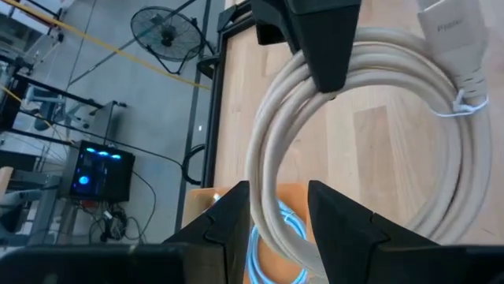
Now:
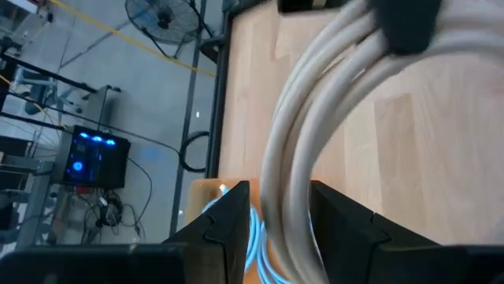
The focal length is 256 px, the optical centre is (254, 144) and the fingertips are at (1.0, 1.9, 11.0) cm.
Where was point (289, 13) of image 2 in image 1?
[267, 44]
